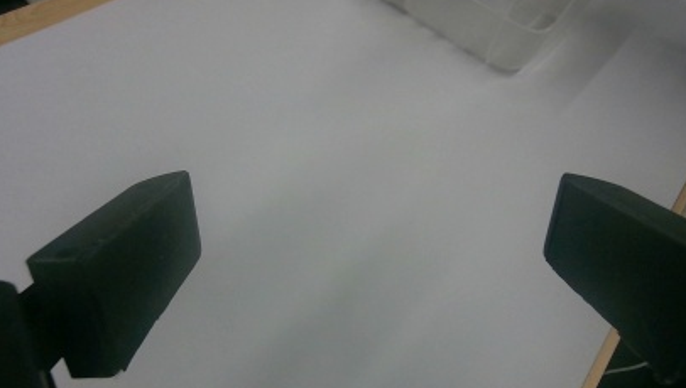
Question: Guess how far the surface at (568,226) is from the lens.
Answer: 3 in

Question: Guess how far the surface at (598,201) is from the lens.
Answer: 3 in

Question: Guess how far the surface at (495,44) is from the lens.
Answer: 13 in

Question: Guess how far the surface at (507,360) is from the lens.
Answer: 9 in

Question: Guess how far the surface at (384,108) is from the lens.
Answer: 13 in

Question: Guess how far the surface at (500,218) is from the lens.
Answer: 11 in

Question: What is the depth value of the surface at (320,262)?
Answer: 10 in

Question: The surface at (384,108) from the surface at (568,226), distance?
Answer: 10 in

